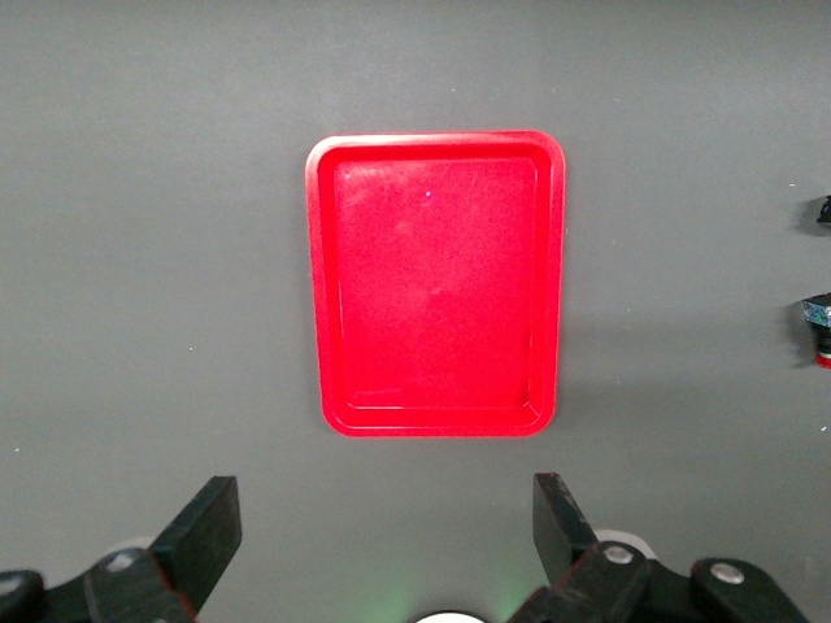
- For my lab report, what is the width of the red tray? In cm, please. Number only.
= 26.4
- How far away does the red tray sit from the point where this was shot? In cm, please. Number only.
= 55.0
